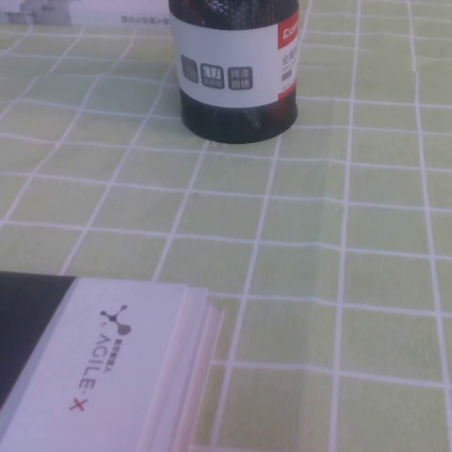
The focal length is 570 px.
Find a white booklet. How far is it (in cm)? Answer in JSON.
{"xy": [111, 379], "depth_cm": 23.1}
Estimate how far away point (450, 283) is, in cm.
28.9
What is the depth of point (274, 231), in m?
0.317
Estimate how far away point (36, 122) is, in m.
0.393
